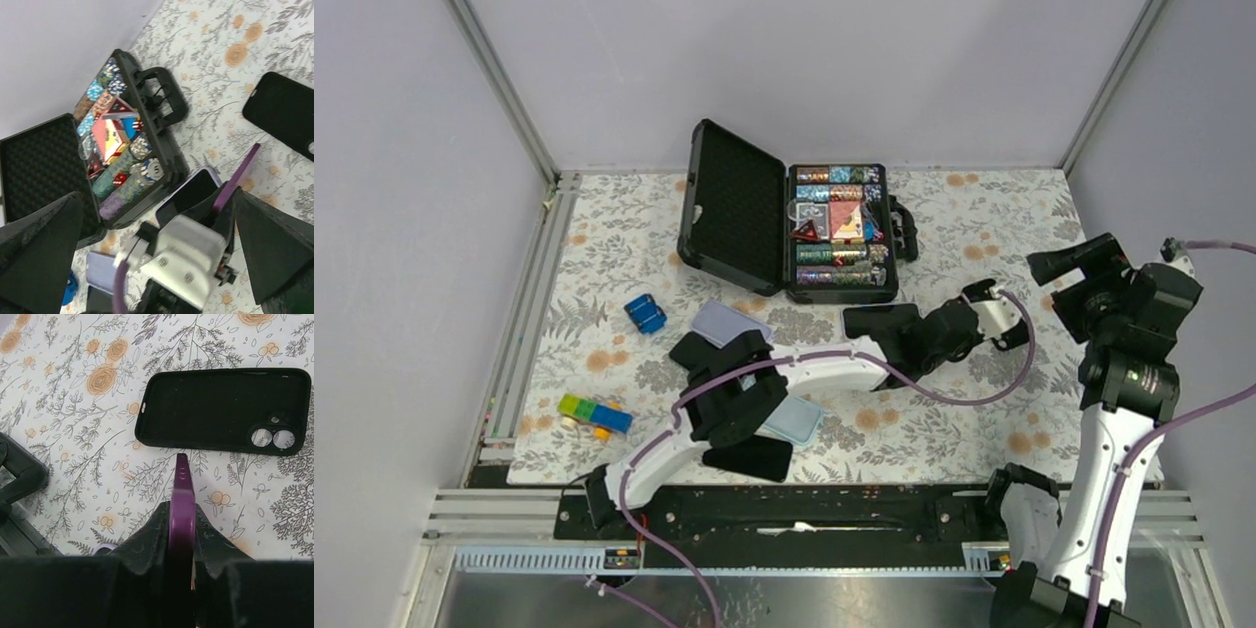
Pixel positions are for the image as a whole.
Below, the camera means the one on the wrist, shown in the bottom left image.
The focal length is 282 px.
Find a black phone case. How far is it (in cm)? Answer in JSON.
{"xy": [222, 409], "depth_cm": 25.0}
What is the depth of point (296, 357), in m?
0.245
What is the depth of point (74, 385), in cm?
33.2
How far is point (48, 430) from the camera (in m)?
0.325
